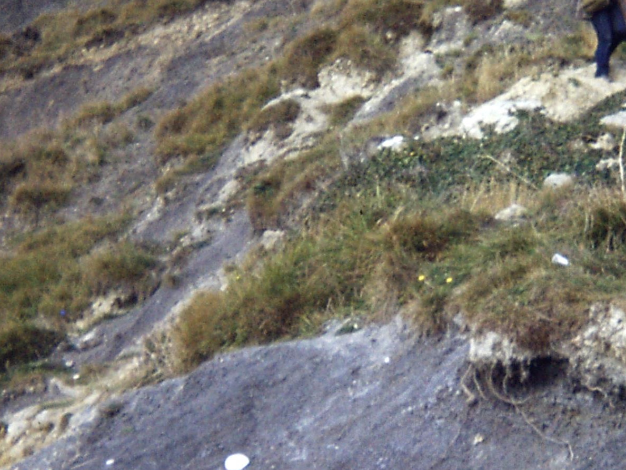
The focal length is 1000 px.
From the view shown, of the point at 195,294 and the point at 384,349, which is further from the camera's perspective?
the point at 195,294

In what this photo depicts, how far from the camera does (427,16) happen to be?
569 inches

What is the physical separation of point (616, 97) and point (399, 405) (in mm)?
5084

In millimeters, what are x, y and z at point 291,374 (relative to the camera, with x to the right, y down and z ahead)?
(-133, 881, 6353)

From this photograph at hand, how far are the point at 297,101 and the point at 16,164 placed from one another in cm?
736

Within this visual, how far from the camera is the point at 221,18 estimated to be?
21467 mm

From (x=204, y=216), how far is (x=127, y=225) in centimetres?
267

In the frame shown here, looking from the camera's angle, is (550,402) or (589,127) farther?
(589,127)

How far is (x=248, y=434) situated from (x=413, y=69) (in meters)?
8.41

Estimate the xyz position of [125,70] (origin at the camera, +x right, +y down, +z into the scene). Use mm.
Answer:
(-3993, -3505, 21748)

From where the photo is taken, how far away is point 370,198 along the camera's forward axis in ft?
25.8

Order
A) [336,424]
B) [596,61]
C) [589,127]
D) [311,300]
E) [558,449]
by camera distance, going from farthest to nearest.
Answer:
[596,61]
[589,127]
[311,300]
[336,424]
[558,449]

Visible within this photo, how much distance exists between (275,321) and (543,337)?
2.73m

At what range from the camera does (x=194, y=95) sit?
18041 millimetres

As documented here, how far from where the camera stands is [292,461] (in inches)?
221

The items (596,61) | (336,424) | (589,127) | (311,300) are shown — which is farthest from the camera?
(596,61)

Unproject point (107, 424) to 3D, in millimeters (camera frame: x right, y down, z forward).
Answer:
(-1447, 1341, 7241)

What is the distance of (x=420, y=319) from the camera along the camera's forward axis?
5.82 meters

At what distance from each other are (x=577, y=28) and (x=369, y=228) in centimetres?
613

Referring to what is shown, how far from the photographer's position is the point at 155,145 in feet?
55.6

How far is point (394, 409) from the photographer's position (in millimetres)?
5454

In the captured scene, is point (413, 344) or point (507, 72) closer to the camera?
point (413, 344)

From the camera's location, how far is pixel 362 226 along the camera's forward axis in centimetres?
735
